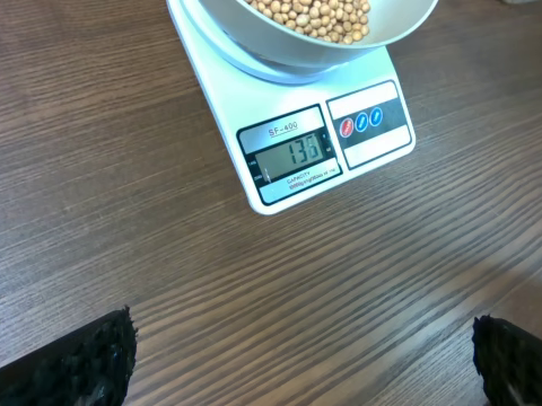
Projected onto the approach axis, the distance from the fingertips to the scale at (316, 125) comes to 19.5 cm.
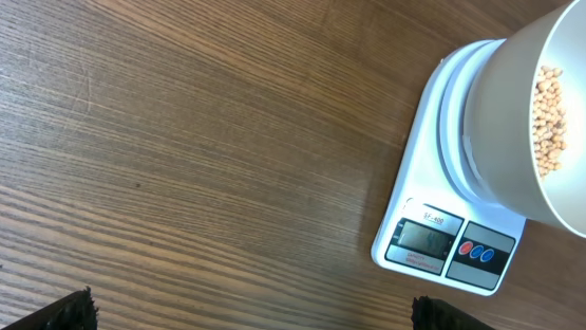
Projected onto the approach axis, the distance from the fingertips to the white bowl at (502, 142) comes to 14.4 cm.
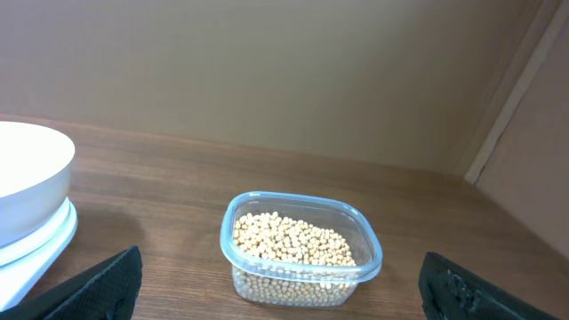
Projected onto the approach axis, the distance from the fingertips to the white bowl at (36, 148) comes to 22.5 cm.
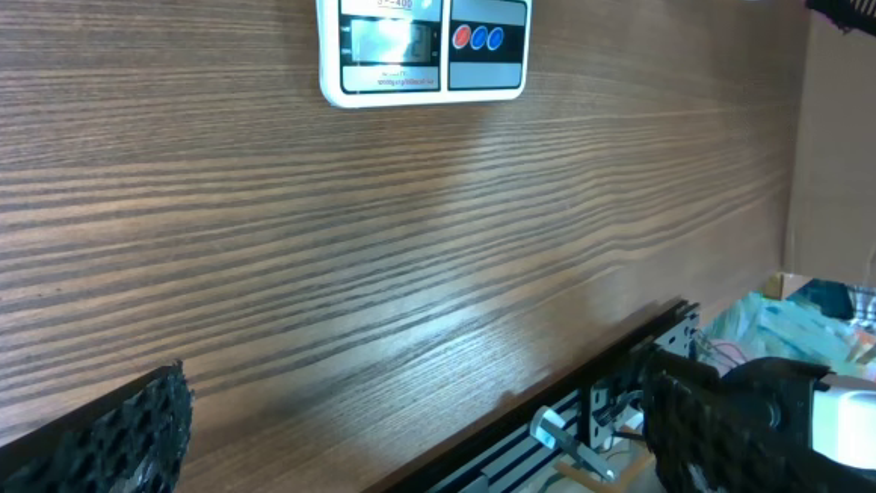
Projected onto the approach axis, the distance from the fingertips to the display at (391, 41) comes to 20.4 cm.
